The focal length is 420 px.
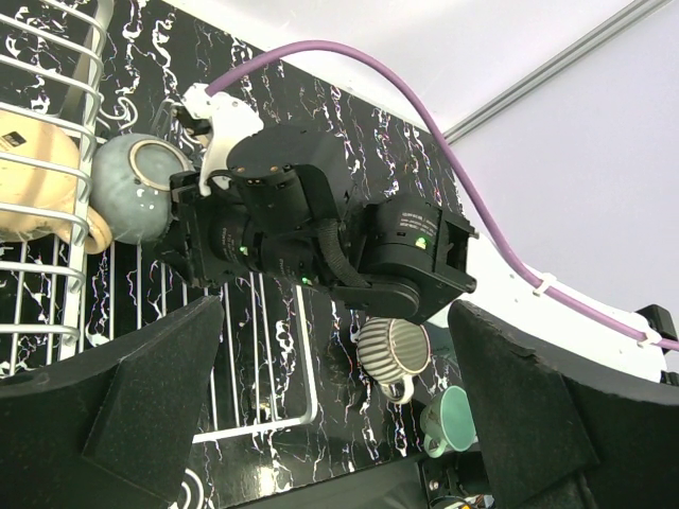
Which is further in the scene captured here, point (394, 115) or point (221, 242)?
point (394, 115)

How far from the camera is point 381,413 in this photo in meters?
0.611

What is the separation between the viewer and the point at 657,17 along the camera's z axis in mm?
802

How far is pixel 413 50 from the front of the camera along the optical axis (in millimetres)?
841

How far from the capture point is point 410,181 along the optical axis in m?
0.908

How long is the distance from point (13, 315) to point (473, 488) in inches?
25.10

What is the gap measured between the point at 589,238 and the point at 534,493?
89.6 cm

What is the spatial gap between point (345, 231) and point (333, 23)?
627 millimetres

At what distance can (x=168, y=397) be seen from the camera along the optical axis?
103 millimetres

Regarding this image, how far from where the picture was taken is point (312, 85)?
2.628 feet

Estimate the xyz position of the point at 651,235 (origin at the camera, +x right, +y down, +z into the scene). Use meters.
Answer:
(0.582, -0.042, 0.766)

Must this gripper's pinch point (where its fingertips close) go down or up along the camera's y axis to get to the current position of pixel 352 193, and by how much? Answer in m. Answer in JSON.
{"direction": "up", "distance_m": 0.064}

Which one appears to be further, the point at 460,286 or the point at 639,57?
the point at 639,57

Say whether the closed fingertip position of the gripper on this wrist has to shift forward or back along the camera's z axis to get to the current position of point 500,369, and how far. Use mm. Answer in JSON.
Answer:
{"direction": "back", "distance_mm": 43}

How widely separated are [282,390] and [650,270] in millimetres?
708

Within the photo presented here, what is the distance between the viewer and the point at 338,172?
0.259m

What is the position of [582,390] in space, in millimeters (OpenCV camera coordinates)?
(43, 23, 72)

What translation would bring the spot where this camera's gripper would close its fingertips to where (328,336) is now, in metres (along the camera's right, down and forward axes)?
(-0.016, 0.094, 0.450)

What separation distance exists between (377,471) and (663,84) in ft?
2.857

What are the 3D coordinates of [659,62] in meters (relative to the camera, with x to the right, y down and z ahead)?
(0.614, -0.379, 0.789)

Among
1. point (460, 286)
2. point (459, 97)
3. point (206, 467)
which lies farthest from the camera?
point (459, 97)

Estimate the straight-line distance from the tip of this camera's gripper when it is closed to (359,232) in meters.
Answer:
0.150

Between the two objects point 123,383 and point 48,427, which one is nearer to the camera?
point 48,427

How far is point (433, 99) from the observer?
3.258 ft

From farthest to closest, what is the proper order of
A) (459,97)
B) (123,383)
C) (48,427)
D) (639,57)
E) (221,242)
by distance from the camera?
1. (459,97)
2. (639,57)
3. (221,242)
4. (123,383)
5. (48,427)

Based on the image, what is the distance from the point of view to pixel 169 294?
0.472 metres

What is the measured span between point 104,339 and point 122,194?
0.518 ft
